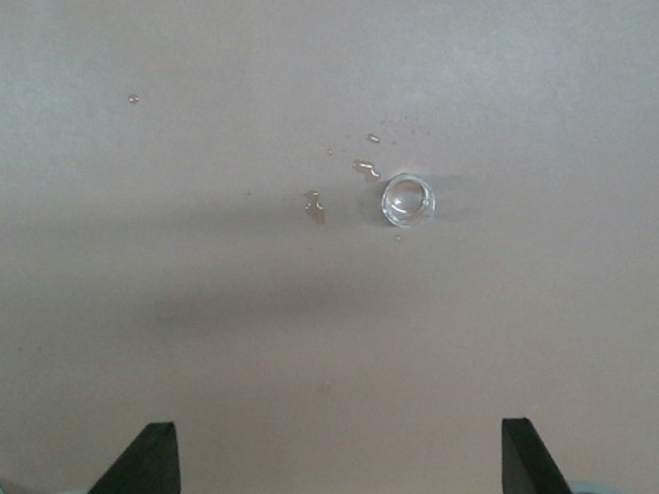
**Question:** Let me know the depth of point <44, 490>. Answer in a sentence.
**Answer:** From where the picture was taken, point <44, 490> is about 71.1 cm away.

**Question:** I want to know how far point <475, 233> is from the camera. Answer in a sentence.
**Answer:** The z-distance from the camera to point <475, 233> is 58.8 cm.

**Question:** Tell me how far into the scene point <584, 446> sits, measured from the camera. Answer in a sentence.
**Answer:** The image puts point <584, 446> at a depth of 63.1 cm.

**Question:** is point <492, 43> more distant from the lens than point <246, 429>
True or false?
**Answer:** false

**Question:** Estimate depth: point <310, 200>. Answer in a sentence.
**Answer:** From where the picture was taken, point <310, 200> is about 59.8 cm away.

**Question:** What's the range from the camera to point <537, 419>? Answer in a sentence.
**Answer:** Point <537, 419> appears at a camera distance of 62.9 cm.

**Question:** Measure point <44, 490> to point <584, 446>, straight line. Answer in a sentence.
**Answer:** Measured point to point, point <44, 490> and point <584, 446> are 65.6 cm apart.

